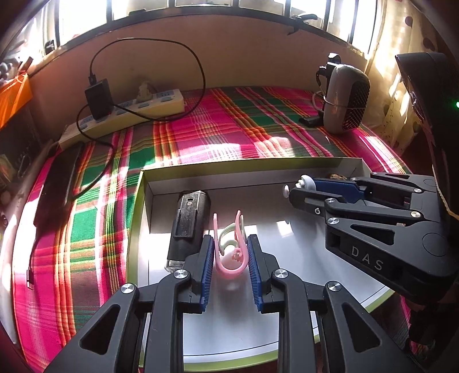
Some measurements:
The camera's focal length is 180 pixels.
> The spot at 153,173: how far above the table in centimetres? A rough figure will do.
3
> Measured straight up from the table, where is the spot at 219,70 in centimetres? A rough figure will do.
4
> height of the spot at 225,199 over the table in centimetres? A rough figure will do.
0
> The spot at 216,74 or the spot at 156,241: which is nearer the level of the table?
spot at 156,241
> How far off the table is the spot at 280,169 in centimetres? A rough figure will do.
2
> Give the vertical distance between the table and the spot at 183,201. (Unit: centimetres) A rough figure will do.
2
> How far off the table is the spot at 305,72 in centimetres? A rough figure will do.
6
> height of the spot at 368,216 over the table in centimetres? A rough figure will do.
7
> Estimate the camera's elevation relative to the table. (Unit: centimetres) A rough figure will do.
13
